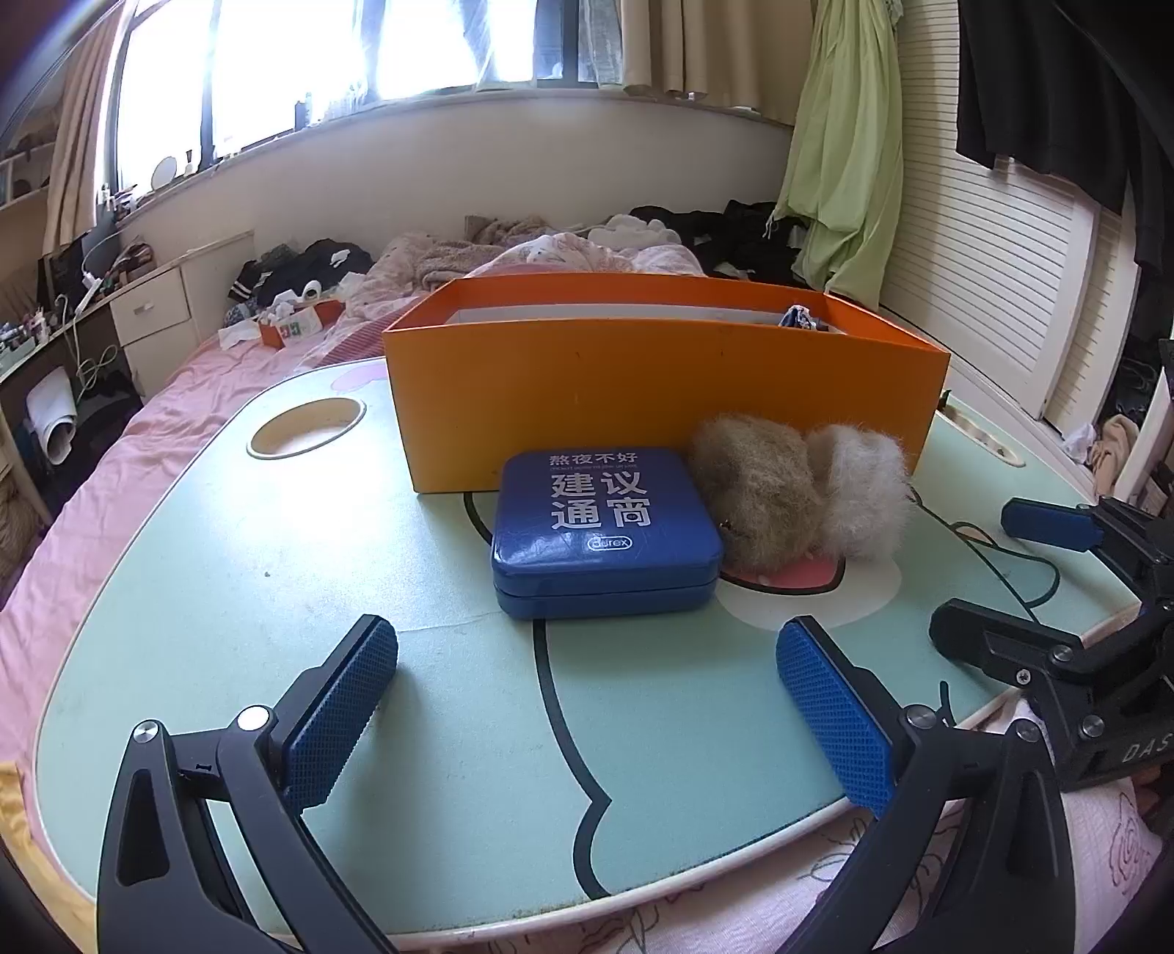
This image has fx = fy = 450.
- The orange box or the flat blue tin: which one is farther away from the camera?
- The orange box, I'd say.
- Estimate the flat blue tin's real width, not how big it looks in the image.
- About 6.9 cm.
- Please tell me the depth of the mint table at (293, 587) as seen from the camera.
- That's 14.8 cm.
